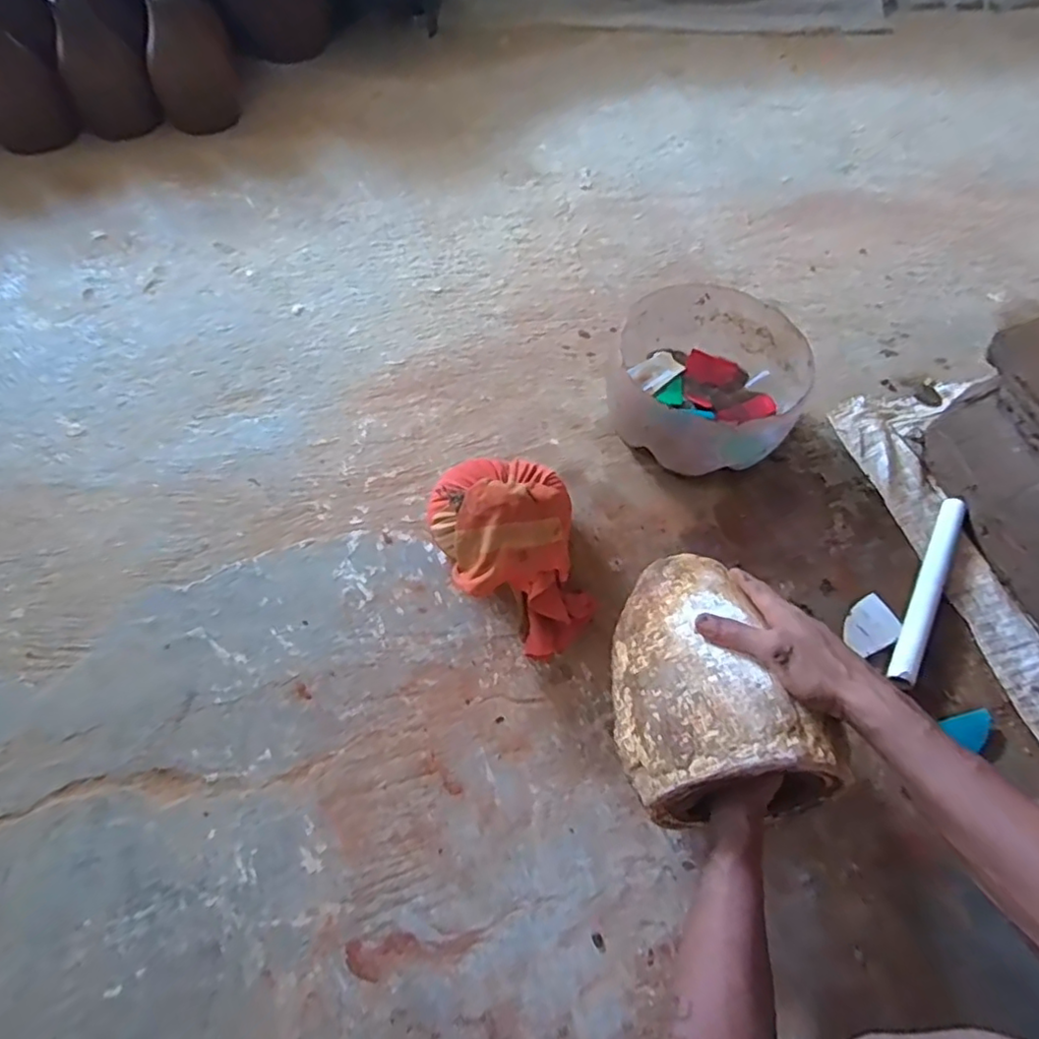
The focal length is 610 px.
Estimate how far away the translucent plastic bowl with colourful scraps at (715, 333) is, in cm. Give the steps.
Edges: (606, 381), (813, 381)
True span ≈ 27.2 cm
Apparent span = 813 − 606 = 207 px
Distance = focal length × true span ÷ apparent span = 610 × 27.2 ÷ 207 = 80.2 cm
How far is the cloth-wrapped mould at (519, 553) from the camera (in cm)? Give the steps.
Edges: (470, 459), (555, 653)
True span ≈ 22.8 cm
Apparent span = √((555 − 470)² + (653 − 459)²) = 212 px
Distance = focal length × true span ÷ apparent span = 610 × 22.8 ÷ 212 = 65.6 cm
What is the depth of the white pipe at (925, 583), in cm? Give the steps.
Edges: (955, 497), (899, 684)
True span ≈ 22.5 cm
Apparent span = √((955 − 899)² + (684 − 497)²) = 195 px
Distance = focal length × true span ÷ apparent span = 610 × 22.5 ÷ 195 = 70.4 cm
